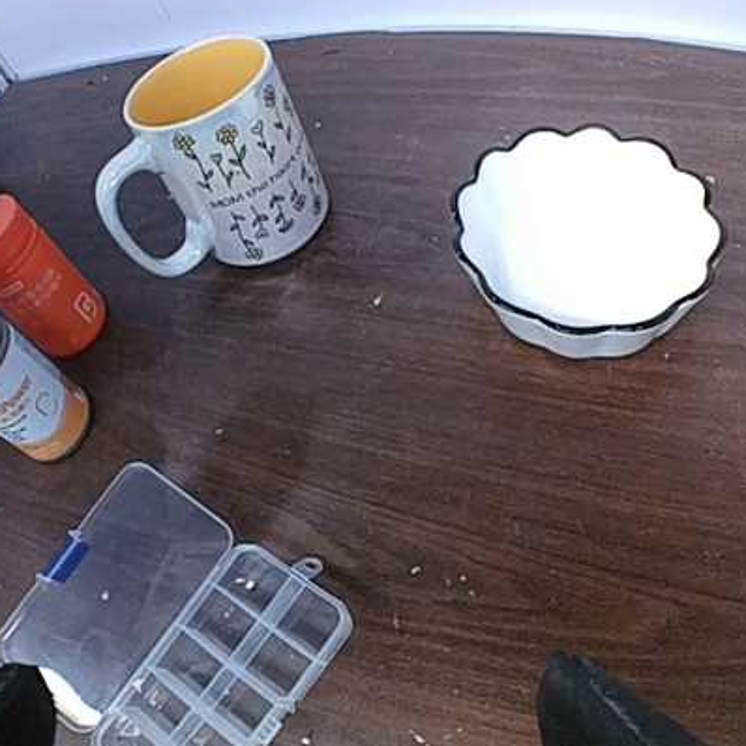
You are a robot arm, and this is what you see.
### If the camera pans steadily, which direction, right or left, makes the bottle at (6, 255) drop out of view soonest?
Right

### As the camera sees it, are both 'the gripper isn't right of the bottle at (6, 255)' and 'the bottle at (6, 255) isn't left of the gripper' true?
No

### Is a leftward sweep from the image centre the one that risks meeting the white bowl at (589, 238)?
No

